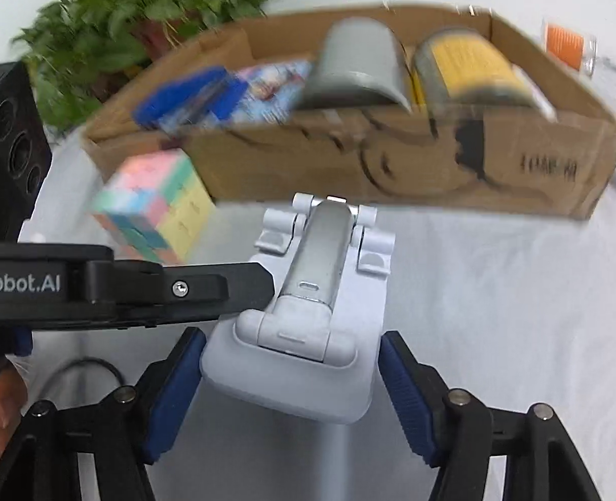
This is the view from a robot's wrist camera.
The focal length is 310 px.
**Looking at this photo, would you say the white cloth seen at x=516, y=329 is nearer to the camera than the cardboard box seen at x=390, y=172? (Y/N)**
Y

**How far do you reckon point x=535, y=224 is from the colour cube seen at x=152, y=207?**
~250 millimetres

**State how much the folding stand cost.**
Can't tell from the photo

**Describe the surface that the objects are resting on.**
A white or pale grey surface

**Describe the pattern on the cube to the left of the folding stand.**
Pastel-coloured squares

